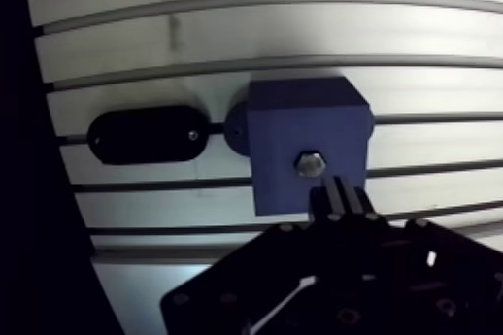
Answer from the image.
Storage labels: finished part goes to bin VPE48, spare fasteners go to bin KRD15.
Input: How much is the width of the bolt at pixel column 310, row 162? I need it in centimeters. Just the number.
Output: 2.0
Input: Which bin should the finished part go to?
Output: The finished part should go to bin VPE48.
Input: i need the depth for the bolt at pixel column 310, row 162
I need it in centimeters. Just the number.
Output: 23.1
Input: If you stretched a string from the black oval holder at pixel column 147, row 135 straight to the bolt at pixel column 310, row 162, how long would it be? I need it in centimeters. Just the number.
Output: 13.5
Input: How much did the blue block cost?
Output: The photo can't show that.
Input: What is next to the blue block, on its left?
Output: A black piece with rounded ends is to the left of the blue block.
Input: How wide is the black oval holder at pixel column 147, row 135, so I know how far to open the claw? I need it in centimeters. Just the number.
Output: 4.4
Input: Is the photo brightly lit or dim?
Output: It's dim.
